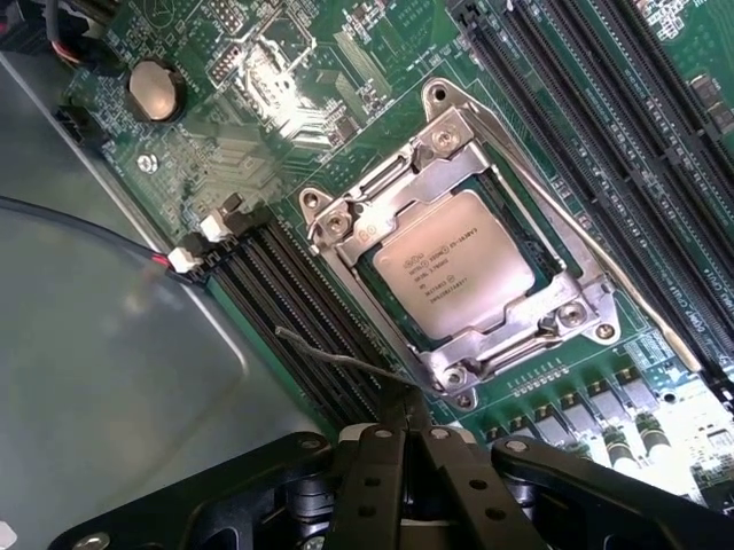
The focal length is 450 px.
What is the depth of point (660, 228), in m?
0.13
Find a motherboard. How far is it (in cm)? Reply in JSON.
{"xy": [388, 140], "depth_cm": 15.1}
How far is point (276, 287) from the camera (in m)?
0.18
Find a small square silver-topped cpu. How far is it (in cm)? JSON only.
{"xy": [452, 266], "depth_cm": 15.1}
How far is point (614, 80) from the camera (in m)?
0.12
